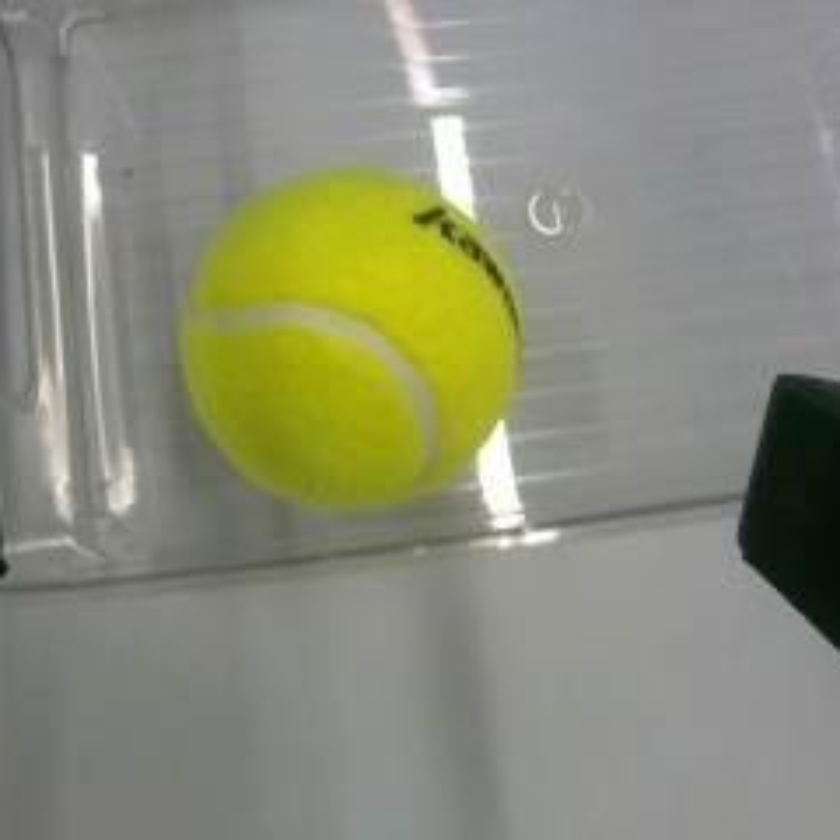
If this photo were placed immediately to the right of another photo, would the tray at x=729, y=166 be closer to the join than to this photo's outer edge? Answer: no
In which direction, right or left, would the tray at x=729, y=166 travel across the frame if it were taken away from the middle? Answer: right
